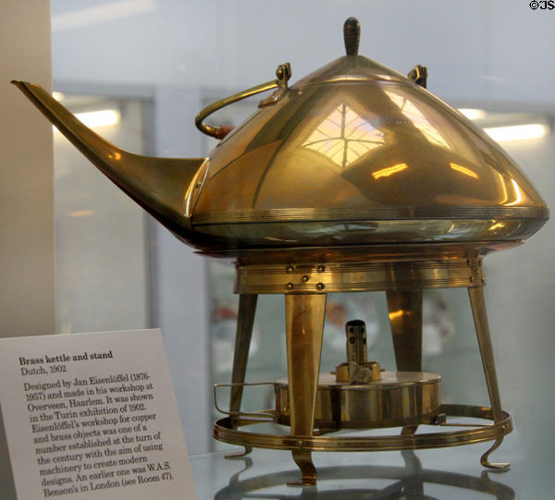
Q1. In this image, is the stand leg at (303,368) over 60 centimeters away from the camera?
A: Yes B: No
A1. A

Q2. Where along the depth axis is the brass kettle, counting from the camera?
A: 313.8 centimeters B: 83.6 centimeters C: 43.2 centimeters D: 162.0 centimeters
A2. B

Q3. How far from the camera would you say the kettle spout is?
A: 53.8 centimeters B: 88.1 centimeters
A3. B

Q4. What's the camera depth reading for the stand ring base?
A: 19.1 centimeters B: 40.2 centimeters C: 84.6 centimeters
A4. C

